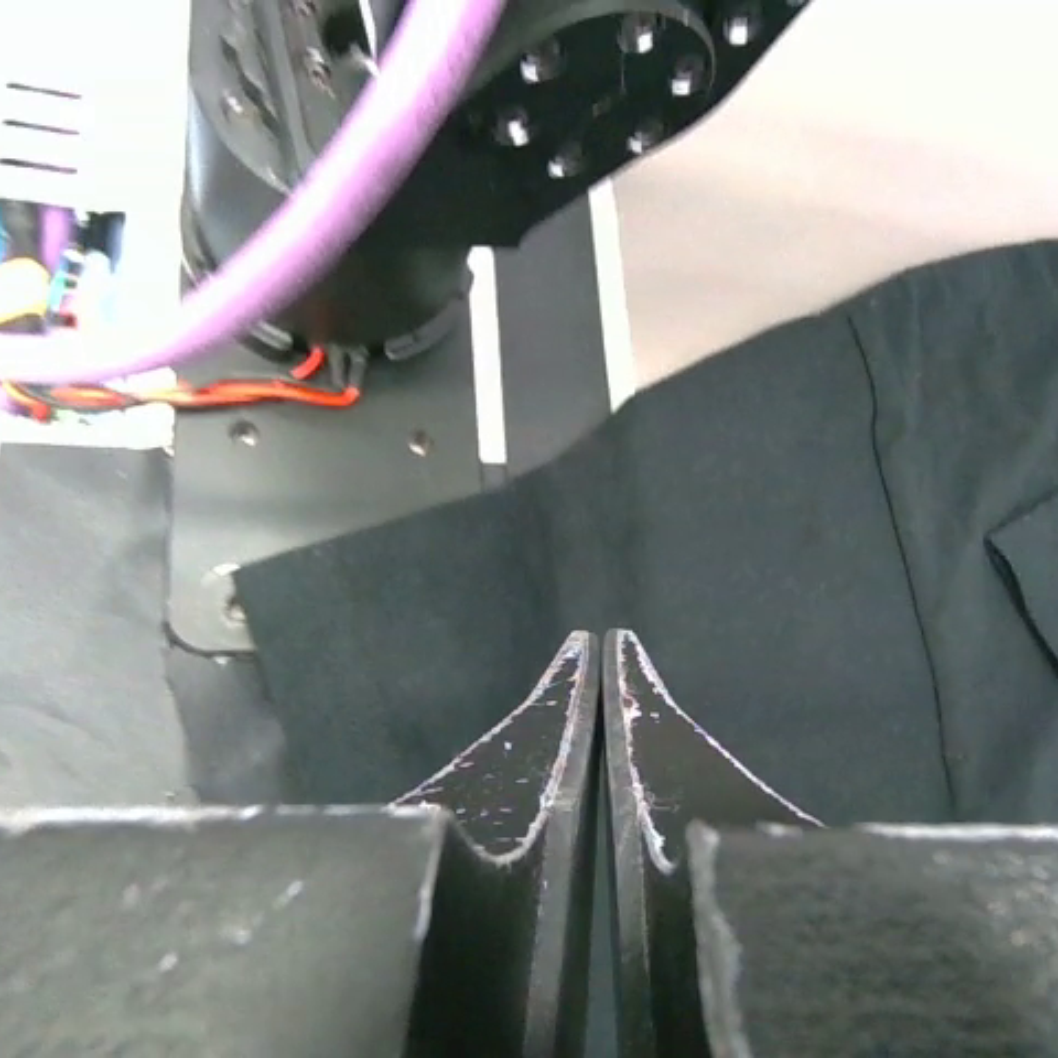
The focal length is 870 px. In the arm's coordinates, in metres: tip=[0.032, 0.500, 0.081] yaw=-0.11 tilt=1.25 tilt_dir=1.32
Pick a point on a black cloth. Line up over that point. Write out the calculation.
Black cloth: pixel (968, 549)
Spot straight below the gripper: (495, 708)
Gap right in the image: about 0.151 m
Gap up in the image: about 0.060 m
Image right, in the arm's axes = (cos(yaw), sin(yaw)) = (cos(-0.11), sin(-0.11)) = (0.994, -0.110)
Image up, in the arm's axes = (-sin(yaw), cos(yaw)) = (0.110, 0.994)
Move = gap right * image right + gap up * image up = 0.151 * (0.994, -0.110) + 0.060 * (0.110, 0.994) = (0.157, 0.043) m
New position = tip + move = (0.032, 0.500) + (0.157, 0.043) = (0.189, 0.543) m
Length of the move = sqrt(0.157^2 + 0.043^2) = 0.163 m
Already lined up (within 0.02 m)? 0.163 >= 0.02, so no
